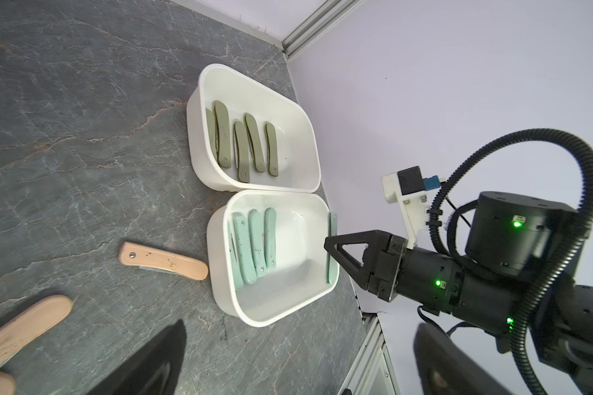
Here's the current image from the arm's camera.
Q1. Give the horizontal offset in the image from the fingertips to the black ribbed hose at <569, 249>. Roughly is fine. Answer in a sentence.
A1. The lateral move that lines the hand up with the black ribbed hose at <569, 249> is 19 cm right.

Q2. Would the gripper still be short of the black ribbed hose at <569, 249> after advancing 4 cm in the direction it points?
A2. Yes.

